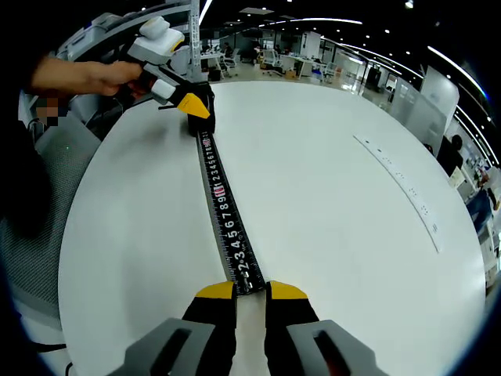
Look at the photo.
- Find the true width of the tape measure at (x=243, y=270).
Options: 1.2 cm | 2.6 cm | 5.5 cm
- 2.6 cm
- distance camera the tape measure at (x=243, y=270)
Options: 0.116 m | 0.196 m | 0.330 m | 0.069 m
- 0.116 m
